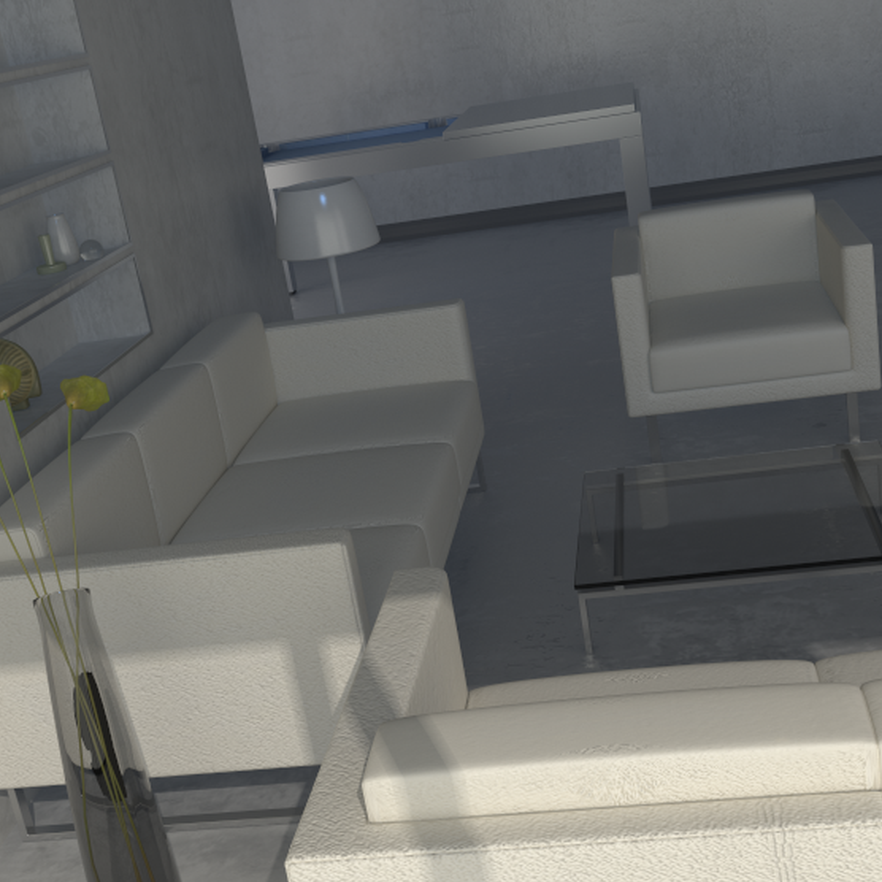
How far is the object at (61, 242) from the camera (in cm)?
367.3
